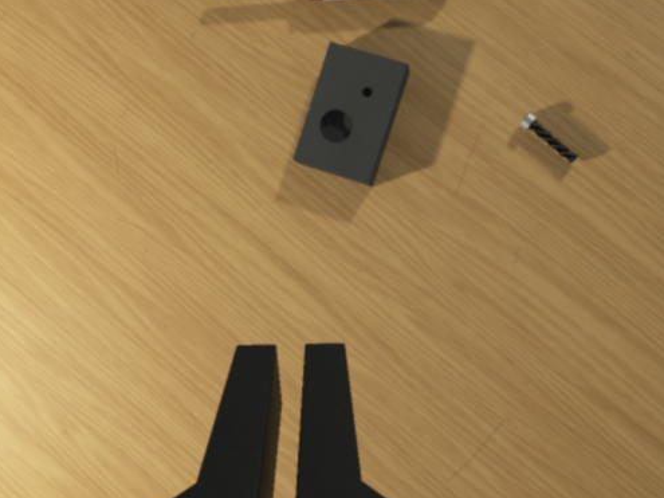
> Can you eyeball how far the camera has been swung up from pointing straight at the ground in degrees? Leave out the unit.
9
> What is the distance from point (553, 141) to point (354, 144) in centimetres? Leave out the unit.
10
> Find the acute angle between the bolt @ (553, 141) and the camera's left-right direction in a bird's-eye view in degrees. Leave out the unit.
41
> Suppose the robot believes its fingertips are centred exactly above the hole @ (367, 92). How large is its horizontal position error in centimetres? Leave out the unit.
10
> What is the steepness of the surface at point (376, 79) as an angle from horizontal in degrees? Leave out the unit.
1
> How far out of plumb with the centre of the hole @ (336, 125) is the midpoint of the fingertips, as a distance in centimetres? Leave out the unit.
9
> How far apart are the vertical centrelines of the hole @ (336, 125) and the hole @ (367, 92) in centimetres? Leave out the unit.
2
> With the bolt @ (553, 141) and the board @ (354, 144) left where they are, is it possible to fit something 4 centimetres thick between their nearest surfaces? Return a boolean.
true
